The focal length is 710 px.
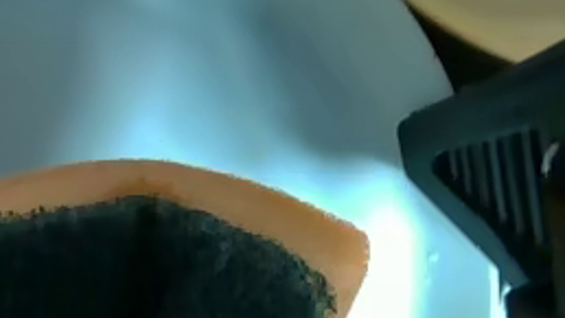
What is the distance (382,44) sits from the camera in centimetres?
17.0

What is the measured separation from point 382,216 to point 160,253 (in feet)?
0.369

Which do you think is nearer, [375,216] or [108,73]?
[108,73]

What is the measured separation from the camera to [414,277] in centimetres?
18.6

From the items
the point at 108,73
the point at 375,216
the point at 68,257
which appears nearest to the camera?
the point at 68,257

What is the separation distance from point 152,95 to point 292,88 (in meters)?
0.033

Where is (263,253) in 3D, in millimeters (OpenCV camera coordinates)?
(-2, 10, 79)

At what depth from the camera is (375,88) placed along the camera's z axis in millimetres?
174

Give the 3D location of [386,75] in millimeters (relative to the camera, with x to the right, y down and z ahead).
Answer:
(22, -19, 173)

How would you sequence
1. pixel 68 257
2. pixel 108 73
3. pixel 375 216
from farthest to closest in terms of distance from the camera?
pixel 375 216
pixel 108 73
pixel 68 257

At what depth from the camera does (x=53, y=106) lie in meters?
0.152

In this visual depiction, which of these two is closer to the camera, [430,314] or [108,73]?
[108,73]

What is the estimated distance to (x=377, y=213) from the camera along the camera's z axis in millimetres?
182

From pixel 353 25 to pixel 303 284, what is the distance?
0.100 m

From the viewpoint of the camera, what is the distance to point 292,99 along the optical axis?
172 millimetres

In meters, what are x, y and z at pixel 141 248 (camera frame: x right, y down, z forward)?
(-0.015, 0.010, 0.076)

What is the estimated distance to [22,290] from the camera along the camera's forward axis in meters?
0.074

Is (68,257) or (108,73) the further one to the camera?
(108,73)

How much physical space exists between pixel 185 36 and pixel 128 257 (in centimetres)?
9.7

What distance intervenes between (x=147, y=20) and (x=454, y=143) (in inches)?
2.77

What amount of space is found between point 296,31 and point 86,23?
0.048 meters

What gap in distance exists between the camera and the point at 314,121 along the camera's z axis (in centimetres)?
17.4

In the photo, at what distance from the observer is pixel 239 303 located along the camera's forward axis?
3.05 inches
